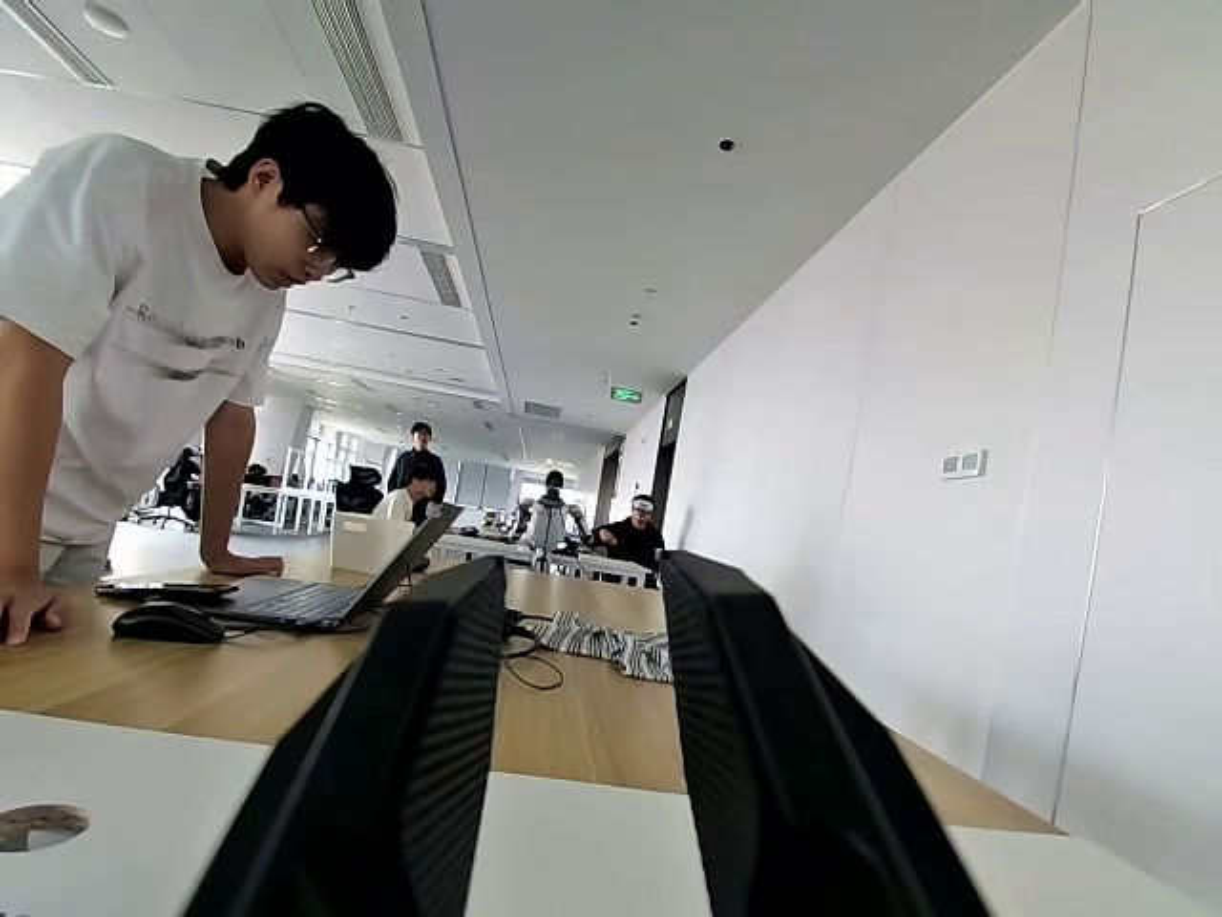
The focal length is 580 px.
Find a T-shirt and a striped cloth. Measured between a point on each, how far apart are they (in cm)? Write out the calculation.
T-shirt: pixel (111, 272), depth ≈ 70.6 cm
Striped cloth: pixel (642, 654), depth ≈ 76.5 cm
Difference in the image plane ≈ 81.3 cm
Depth difference = 76.5 - 70.6 = 5.9 cm
Total distance = √(difference in the image plane² + depth difference²) = √(81.3² + 5.9²) = 81.5 cm
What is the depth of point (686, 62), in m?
1.681
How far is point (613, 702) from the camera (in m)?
0.596
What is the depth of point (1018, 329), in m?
1.292
